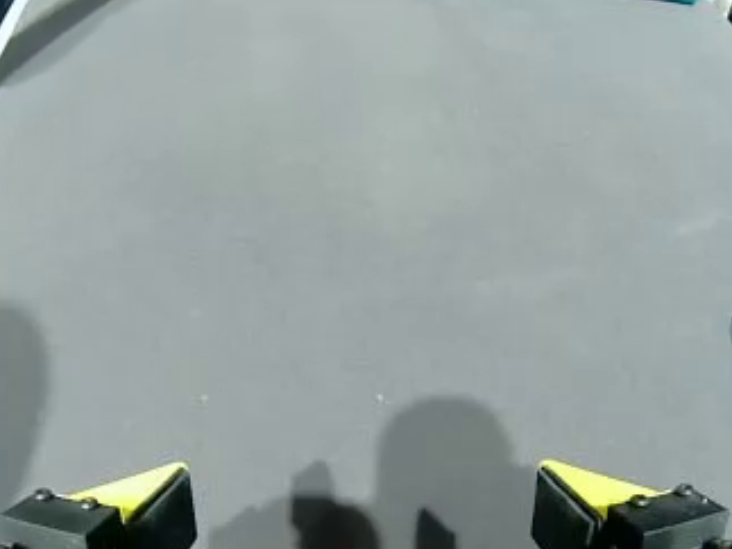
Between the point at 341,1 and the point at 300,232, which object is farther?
the point at 341,1

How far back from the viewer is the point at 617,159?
0.334 metres

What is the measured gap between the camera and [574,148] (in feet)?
1.107

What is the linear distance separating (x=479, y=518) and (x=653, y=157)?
0.308 metres

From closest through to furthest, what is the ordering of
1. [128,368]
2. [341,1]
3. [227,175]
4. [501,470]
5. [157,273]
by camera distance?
[501,470] → [128,368] → [157,273] → [227,175] → [341,1]

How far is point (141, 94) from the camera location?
36.8 centimetres

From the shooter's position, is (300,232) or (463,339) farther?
(300,232)

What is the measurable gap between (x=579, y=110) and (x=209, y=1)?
38.1cm

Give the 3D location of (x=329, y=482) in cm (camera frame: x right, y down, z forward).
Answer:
(-1.9, 10.8, 23.5)

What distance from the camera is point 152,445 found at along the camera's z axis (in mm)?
242

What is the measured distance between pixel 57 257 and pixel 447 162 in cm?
28.8

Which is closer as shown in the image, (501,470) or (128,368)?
(501,470)

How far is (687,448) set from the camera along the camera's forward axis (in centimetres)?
23.6

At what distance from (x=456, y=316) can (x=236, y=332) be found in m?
0.129

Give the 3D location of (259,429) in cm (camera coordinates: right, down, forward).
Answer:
(-5.8, 8.4, 24.8)

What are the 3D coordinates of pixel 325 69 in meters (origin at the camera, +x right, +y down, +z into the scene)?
(-0.033, -0.170, 0.373)

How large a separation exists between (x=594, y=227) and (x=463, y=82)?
15.9cm

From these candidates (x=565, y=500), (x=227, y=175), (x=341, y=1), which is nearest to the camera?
(x=565, y=500)

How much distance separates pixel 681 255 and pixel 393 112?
0.240 m

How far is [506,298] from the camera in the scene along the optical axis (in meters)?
0.282

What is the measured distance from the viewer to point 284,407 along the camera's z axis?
253 millimetres

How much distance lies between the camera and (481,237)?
301 mm

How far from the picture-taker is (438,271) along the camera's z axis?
0.952ft
